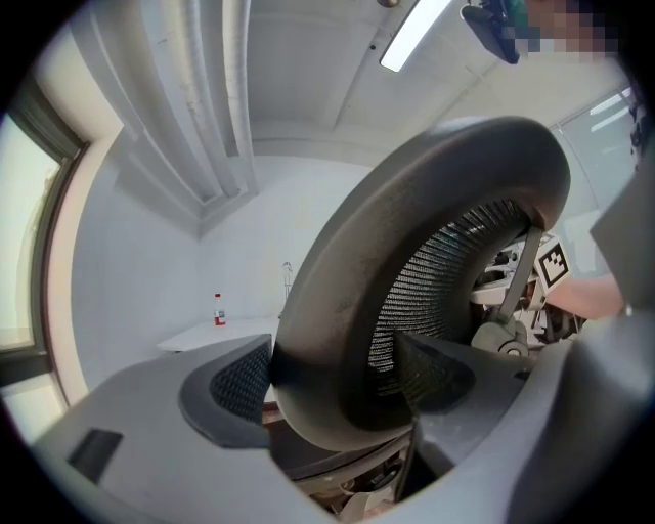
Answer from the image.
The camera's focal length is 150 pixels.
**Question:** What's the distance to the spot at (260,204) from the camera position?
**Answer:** 1.32 m

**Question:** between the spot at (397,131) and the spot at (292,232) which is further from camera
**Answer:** The spot at (397,131)

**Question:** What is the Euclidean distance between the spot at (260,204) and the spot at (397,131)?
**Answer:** 2.63 m

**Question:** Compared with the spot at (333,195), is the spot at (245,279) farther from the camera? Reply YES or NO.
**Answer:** NO

